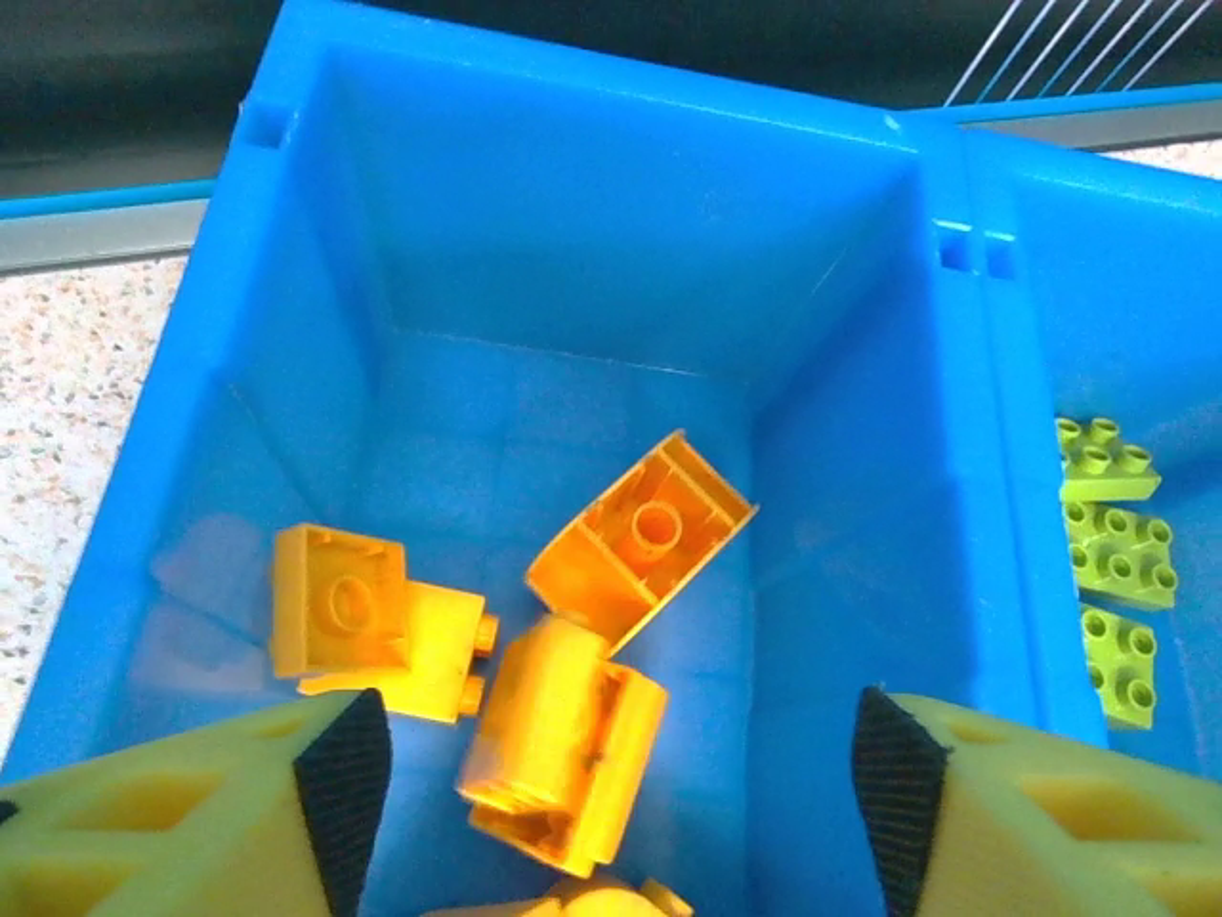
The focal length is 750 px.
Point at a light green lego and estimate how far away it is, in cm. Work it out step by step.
Location: (1121, 648)
Endpoints: (1118, 616), (1118, 728)
Size in the image = 728 - 616 = 112 px
Physical size ≈ 3.4 cm
Distance = focal length × physical size / size in the image = 750 × 3.4 / 112 = 22.8 cm
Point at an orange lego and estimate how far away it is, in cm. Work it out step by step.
Location: (663, 520)
Endpoints: (596, 500), (682, 587)
Size in the image = √((682 - 596)² + (587 - 500)²) = 122 px
Physical size ≈ 3.1 cm
Distance = focal length × physical size / size in the image = 750 × 3.1 / 122 = 19.1 cm
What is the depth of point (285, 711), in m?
0.08
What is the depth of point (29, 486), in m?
0.22
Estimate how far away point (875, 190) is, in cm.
17.4
